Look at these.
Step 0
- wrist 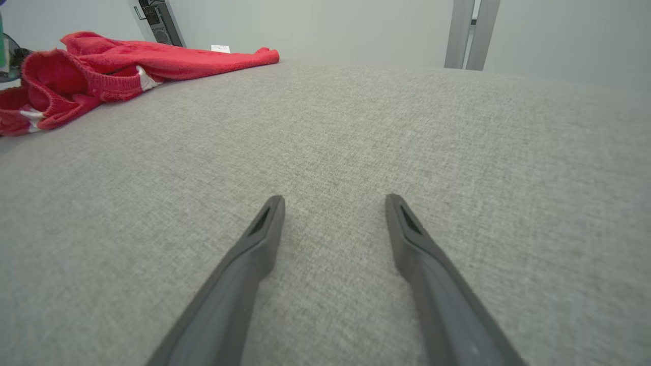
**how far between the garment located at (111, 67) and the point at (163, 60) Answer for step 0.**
2.2 in

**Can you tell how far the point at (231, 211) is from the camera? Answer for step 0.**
4.6 in

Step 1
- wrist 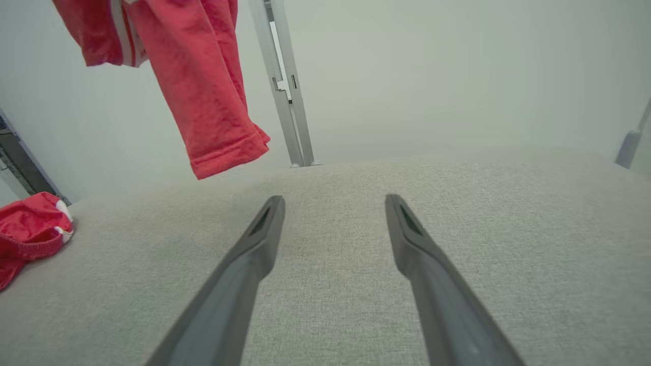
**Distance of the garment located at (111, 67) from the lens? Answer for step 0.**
10.8 in

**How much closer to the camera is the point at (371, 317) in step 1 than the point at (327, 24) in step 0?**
16.8 in

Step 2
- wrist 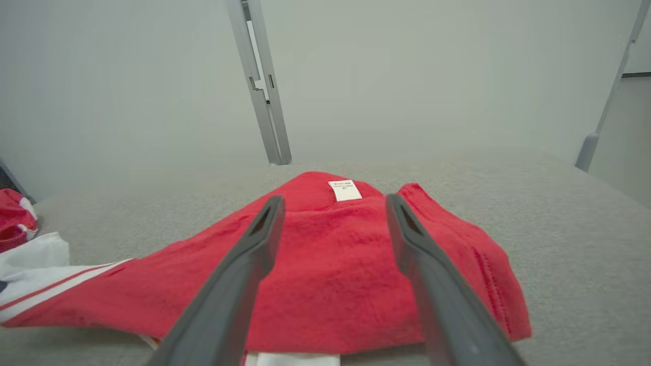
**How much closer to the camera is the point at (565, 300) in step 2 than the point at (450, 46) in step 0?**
12.6 in

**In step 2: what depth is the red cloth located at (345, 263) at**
7.2 in

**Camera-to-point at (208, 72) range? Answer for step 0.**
11.9 in

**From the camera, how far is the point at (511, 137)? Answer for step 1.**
28.2 in

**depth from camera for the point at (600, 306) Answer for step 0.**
2.7 in

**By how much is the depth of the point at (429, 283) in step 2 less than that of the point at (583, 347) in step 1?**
3.6 in

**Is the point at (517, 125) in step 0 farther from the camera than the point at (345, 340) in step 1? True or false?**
false

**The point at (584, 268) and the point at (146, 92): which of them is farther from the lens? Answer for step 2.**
the point at (146, 92)

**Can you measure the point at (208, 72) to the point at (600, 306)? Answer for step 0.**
14.4 in

